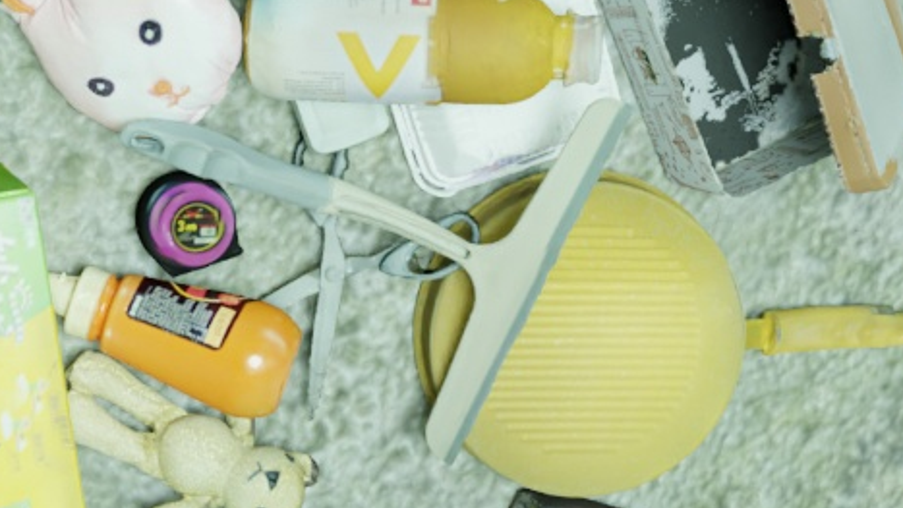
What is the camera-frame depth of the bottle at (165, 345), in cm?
99.7
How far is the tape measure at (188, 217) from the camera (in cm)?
100.7
